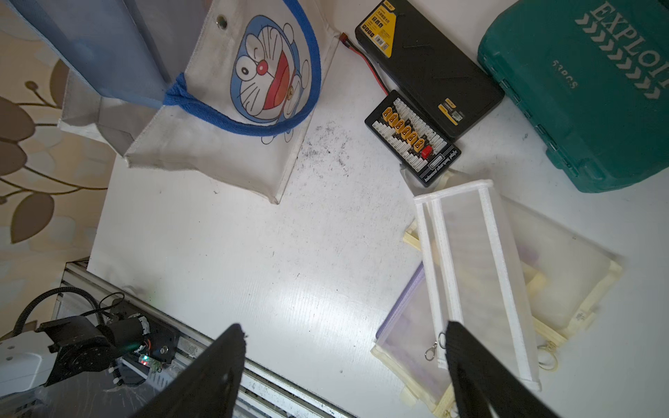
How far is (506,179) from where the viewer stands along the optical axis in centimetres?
33.0

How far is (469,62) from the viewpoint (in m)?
0.335

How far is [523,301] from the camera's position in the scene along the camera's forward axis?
0.968 feet

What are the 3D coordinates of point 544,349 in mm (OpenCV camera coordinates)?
(261, 174, 299)

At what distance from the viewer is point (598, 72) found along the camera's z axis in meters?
0.268

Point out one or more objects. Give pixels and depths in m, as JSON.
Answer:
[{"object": "canvas bag", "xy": [217, 145], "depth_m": 0.296}]

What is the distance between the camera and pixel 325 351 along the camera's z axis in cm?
38.2

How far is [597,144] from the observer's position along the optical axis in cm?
25.9

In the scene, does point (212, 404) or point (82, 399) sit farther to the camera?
point (82, 399)

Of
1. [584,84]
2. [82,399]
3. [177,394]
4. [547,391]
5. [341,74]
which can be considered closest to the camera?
[177,394]

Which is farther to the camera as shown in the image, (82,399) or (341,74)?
(82,399)

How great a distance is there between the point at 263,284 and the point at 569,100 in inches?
19.92

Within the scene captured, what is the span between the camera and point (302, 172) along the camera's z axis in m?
0.431

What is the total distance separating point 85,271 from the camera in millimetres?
604

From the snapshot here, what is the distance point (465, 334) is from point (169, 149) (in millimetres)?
299

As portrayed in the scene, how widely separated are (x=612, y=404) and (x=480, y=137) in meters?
0.341

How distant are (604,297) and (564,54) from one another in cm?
28.1

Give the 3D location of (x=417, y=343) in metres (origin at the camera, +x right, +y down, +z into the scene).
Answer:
(0.114, 0.190, 0.343)
